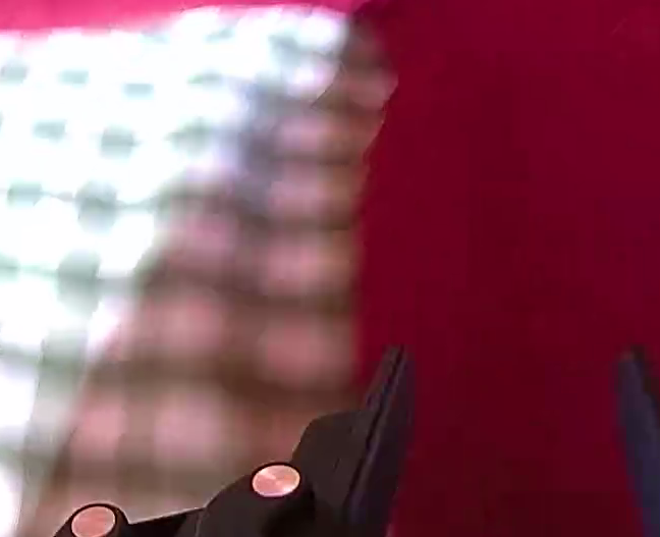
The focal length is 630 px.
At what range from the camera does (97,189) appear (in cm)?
20.4

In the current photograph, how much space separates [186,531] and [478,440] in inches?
4.12

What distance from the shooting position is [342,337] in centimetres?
18.4

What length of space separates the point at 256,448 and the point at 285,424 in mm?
11

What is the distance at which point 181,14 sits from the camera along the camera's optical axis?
25.3 centimetres

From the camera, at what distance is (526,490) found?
162 mm

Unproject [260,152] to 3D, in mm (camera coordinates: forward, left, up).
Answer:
(217, 25, 39)

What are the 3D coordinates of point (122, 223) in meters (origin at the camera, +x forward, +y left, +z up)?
(0.198, 0.068, 0.013)

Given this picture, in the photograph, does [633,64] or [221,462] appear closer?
[221,462]

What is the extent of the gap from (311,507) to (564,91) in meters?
0.22

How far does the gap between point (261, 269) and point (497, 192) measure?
0.09 m

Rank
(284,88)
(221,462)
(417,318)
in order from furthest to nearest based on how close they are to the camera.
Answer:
(284,88) → (417,318) → (221,462)

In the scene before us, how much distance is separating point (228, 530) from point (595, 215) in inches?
7.15

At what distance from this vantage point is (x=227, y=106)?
9.05 inches

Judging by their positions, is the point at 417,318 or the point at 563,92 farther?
the point at 563,92

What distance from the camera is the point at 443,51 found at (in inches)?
9.80

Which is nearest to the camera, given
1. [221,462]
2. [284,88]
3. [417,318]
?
[221,462]

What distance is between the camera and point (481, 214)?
0.686ft

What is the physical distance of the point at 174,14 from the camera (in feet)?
0.82

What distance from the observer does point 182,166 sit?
8.43 inches

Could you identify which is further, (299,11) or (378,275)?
(299,11)

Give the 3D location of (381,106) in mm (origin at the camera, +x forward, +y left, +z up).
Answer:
(237, -18, 61)

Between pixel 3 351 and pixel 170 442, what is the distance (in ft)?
0.19
